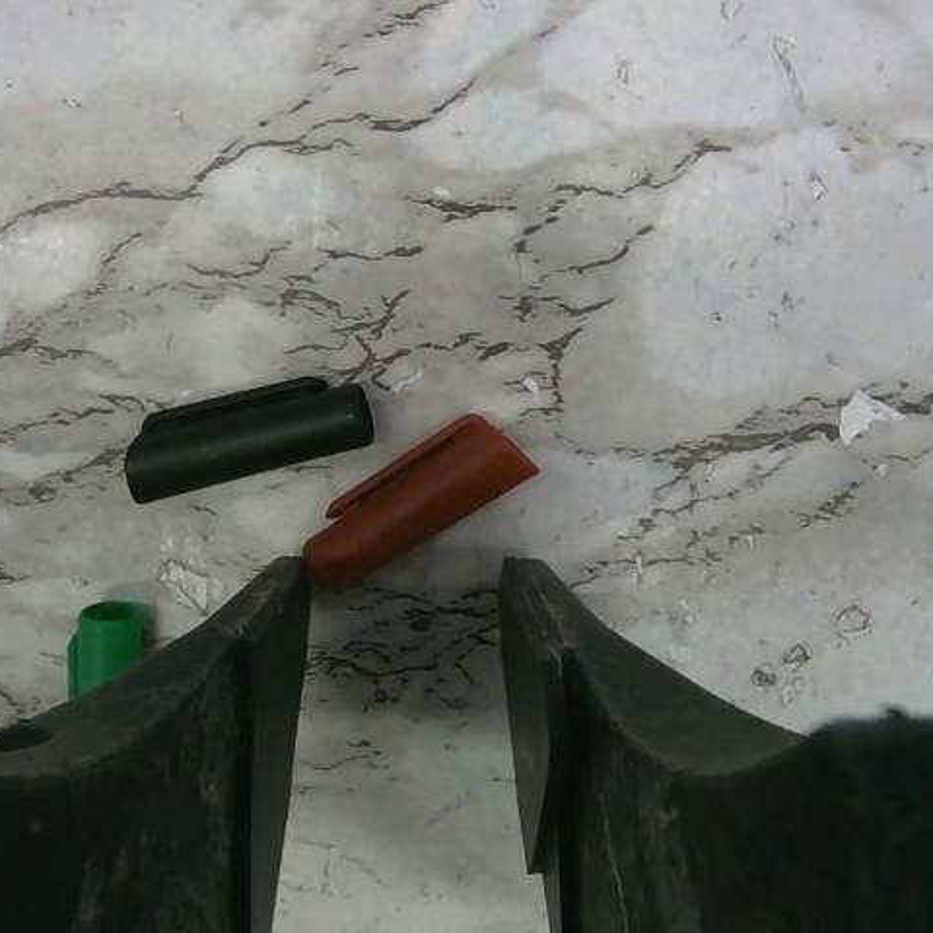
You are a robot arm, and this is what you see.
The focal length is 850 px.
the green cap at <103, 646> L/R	left
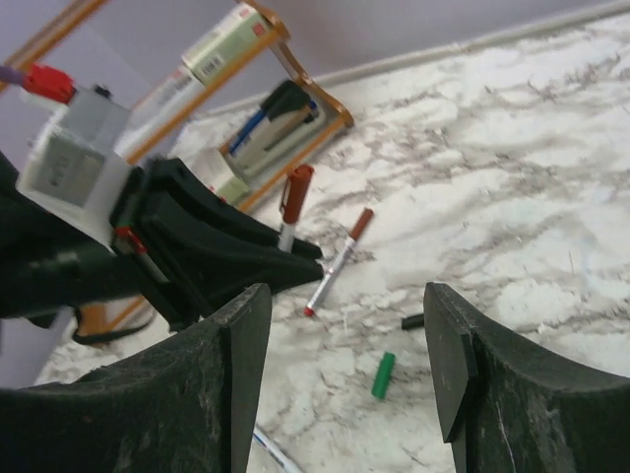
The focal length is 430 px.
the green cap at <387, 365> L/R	right
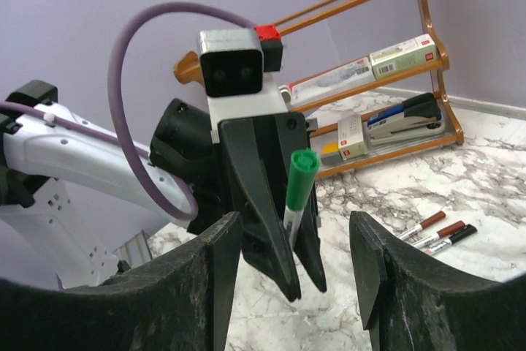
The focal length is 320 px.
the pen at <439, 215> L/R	right
